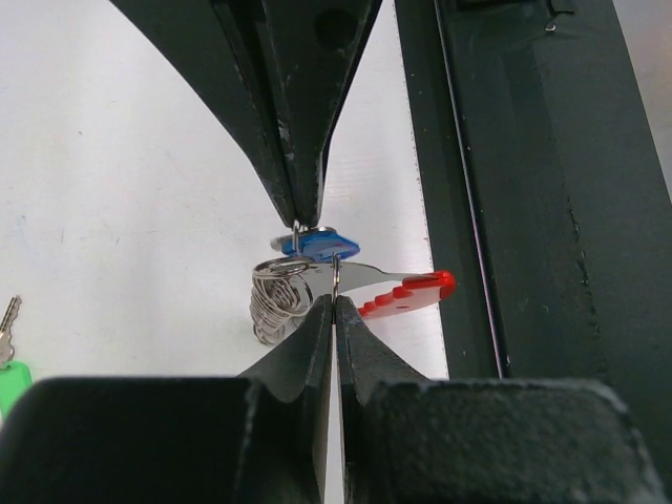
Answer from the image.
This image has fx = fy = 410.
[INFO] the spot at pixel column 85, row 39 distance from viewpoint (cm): 34
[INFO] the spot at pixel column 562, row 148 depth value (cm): 29
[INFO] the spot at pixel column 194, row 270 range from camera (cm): 29
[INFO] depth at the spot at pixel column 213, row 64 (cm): 8
